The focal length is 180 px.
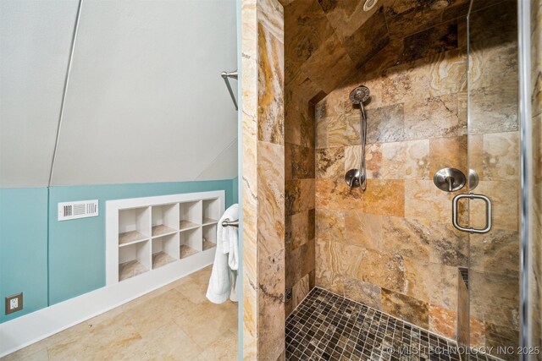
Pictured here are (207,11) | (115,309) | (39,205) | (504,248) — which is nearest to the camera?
(504,248)

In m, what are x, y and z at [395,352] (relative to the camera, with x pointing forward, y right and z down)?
(0.92, 0.65, 0.89)

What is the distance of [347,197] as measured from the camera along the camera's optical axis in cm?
130

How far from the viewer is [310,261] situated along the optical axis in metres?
1.37

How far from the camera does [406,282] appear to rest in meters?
1.11

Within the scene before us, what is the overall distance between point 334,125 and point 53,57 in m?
1.54

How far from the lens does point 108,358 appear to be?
38.4 inches

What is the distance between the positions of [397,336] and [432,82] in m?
1.47

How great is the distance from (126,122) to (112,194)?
669mm

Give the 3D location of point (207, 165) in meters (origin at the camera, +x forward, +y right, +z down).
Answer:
(1.96, -0.70, -0.17)

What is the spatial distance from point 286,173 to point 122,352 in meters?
1.39

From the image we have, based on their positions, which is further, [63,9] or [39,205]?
[39,205]

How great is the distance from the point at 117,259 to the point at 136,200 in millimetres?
484

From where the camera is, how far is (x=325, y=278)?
1.39 m

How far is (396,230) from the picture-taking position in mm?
1135

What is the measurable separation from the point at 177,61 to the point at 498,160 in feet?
5.21

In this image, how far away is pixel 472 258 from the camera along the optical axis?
33.6 inches

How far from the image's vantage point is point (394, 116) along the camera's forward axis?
112 centimetres

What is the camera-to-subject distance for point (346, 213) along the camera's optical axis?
130 cm

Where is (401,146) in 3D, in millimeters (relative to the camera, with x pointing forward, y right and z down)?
(1107, 810, -210)

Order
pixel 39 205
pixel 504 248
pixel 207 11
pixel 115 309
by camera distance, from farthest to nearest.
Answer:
pixel 115 309
pixel 39 205
pixel 207 11
pixel 504 248

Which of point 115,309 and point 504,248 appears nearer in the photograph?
point 504,248

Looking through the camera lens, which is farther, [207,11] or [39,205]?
[39,205]
